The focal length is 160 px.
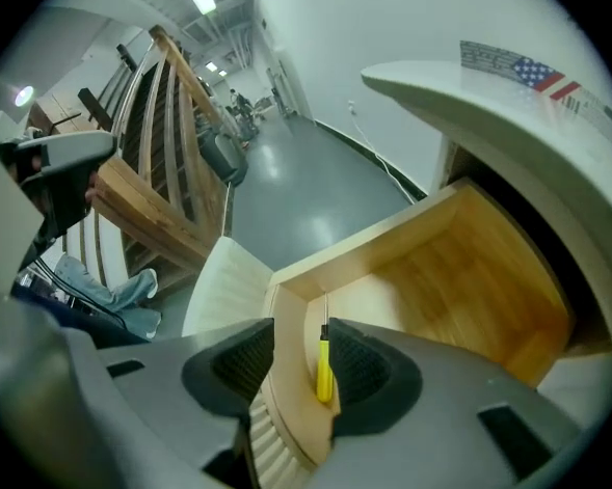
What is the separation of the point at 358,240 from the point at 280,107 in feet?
12.487

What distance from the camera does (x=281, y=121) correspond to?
269.0 cm

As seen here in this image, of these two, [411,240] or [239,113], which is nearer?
[411,240]

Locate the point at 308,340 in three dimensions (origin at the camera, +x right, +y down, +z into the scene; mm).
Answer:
(4, 138, 207)

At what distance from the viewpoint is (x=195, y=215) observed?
890mm

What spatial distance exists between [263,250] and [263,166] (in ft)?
4.039

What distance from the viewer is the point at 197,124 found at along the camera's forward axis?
128.9cm

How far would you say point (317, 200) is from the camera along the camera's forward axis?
3.700 ft

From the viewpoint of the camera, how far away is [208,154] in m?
1.288

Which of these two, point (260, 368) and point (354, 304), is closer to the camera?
point (260, 368)

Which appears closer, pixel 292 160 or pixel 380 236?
pixel 380 236

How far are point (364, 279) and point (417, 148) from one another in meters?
0.827

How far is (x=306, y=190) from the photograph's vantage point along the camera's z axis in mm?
1235

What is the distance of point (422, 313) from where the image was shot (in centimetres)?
17.4

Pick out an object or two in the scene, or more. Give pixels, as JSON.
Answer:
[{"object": "yellow-handled screwdriver", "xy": [324, 372]}]

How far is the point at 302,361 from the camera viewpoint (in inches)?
7.13

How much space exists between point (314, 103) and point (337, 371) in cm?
238.5

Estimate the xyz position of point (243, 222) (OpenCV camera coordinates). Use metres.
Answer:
(-0.534, -0.188, 1.284)
